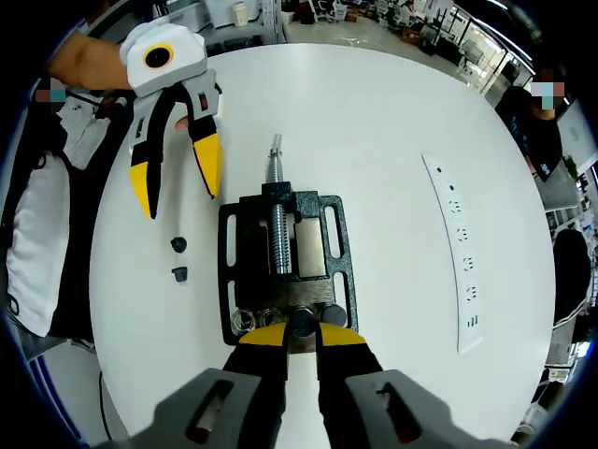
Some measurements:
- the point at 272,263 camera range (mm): 171
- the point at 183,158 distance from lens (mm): 239
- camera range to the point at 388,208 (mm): 221
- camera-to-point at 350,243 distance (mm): 208
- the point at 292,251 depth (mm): 184
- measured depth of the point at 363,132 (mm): 255
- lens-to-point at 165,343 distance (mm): 168
